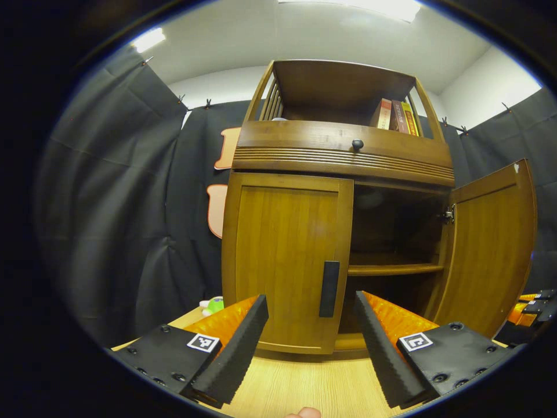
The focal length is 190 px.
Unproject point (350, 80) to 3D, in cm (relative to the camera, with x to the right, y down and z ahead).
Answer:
(26.5, -60.5, 54.8)

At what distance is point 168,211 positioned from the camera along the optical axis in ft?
3.028

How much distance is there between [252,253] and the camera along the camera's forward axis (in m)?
0.387

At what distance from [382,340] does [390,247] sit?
0.719m

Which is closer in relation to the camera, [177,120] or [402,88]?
[402,88]

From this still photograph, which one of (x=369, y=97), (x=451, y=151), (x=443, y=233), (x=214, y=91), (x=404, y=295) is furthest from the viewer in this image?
(x=214, y=91)

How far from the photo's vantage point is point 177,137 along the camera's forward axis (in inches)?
38.65

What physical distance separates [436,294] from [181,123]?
1574 mm

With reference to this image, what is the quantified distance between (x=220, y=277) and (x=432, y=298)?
1.007 meters

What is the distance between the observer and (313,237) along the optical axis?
1.209 ft

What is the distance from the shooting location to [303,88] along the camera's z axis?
658 mm

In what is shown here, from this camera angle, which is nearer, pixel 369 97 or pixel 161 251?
pixel 369 97

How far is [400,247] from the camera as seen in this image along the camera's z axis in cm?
59.1

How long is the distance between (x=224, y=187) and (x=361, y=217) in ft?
2.275

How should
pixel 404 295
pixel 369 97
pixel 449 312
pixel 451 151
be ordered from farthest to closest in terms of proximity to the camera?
pixel 451 151
pixel 369 97
pixel 404 295
pixel 449 312

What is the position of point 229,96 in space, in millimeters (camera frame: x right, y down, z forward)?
(-425, -984, 1171)

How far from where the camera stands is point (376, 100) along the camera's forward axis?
0.624 m

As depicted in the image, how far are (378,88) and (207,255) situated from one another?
4.193ft

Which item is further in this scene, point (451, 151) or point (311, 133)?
point (451, 151)

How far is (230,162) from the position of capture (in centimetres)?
98.5

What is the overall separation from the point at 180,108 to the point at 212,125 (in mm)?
303

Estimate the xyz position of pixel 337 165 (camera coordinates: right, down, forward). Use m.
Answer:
(0.124, -0.107, 0.369)

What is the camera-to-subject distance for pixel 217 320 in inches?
3.79
